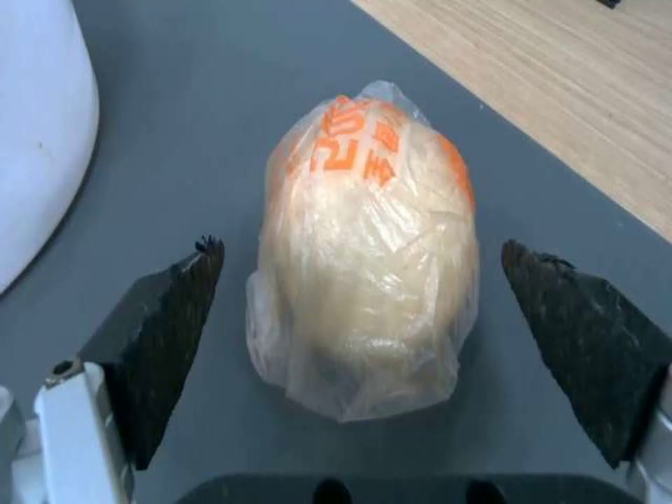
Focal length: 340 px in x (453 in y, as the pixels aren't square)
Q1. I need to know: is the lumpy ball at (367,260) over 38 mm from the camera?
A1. Yes

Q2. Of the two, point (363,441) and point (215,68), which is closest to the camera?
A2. Point (363,441)

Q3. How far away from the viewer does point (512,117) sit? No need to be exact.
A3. 189 mm

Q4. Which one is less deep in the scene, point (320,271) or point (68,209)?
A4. Point (320,271)

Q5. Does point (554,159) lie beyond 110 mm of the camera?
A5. Yes

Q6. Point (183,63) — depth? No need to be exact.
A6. 193 mm

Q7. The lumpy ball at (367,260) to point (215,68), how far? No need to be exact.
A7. 150 mm

